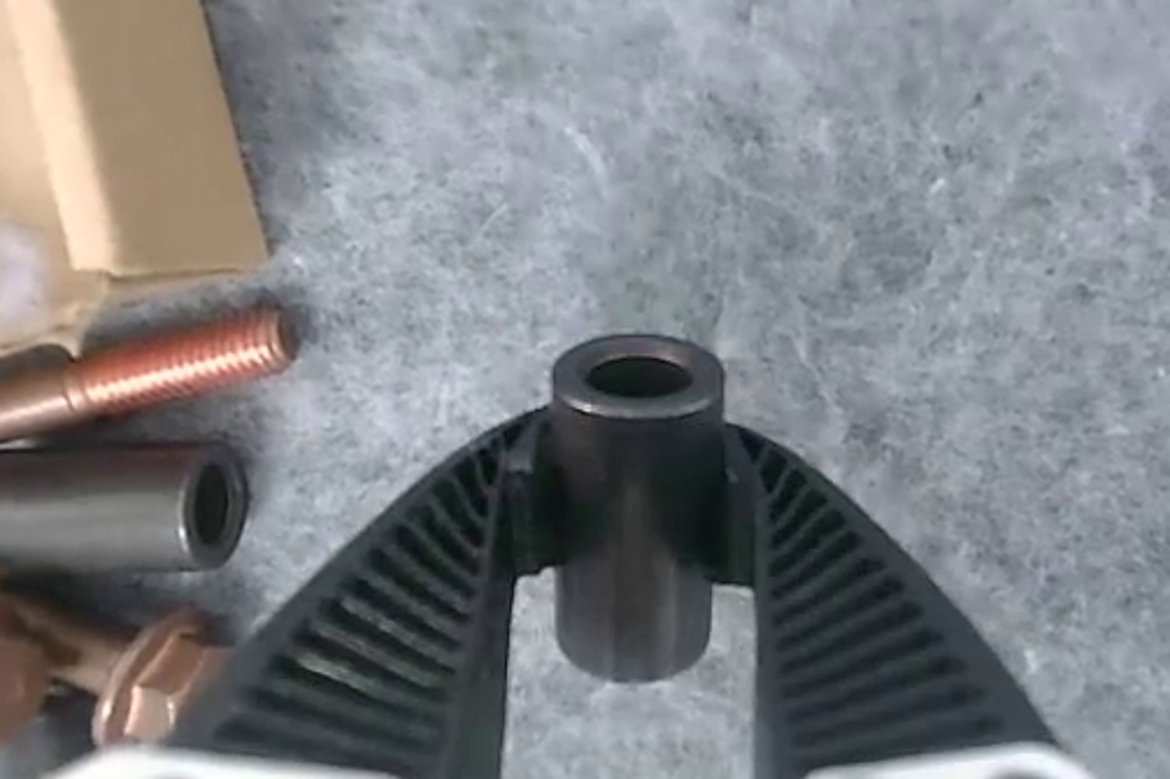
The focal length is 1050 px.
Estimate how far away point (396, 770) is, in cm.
8.0
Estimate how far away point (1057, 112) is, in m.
0.149
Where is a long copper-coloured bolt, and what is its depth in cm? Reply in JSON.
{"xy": [189, 361], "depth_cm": 15.0}
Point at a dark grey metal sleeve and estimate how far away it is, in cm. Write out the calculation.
Pixel: (103, 505)
Endpoints: (93, 447), (93, 570)
Span in pixels = 570 - 447 = 123 px
Real span ≈ 1.7 cm
Depth = focal length · real span / span in pixels = 1050 · 1.7 / 123 = 14.5 cm
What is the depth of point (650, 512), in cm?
11.4
